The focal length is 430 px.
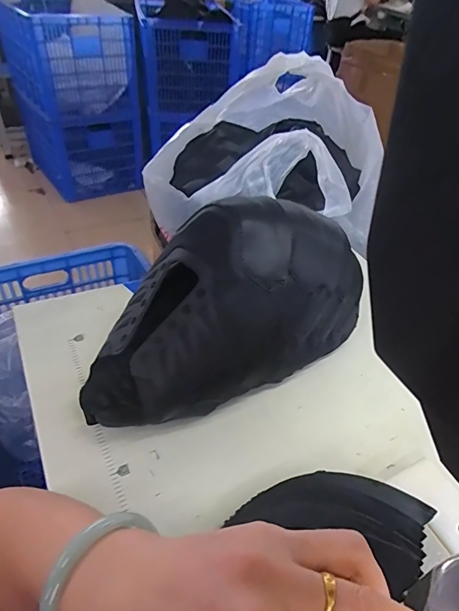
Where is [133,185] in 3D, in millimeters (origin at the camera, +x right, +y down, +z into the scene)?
(-514, -637, 2425)

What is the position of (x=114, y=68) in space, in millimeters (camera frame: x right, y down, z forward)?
(-500, -1028, 2023)

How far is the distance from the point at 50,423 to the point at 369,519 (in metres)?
0.326

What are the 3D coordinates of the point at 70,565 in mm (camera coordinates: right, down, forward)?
(-75, 124, 196)

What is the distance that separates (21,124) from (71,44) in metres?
0.844

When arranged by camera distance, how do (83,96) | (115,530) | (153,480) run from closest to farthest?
1. (115,530)
2. (153,480)
3. (83,96)

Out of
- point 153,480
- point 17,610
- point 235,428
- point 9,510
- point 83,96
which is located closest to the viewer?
point 17,610

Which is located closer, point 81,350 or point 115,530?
point 115,530

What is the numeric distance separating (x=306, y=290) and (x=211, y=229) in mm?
110

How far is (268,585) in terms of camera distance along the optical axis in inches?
5.75

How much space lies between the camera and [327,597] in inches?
5.84

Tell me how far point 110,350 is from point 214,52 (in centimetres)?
211.6

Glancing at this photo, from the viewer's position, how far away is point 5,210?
2.206 meters

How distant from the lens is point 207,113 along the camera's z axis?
866 mm

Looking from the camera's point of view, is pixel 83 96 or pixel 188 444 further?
pixel 83 96

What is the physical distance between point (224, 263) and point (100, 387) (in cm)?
18.1

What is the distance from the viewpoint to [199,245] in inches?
16.24

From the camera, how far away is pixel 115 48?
199.3cm

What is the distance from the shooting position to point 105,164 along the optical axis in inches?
92.25

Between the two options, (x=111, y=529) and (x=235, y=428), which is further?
(x=235, y=428)

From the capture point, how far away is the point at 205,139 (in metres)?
0.842

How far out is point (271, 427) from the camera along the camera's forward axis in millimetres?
455

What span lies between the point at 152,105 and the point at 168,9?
43.1cm
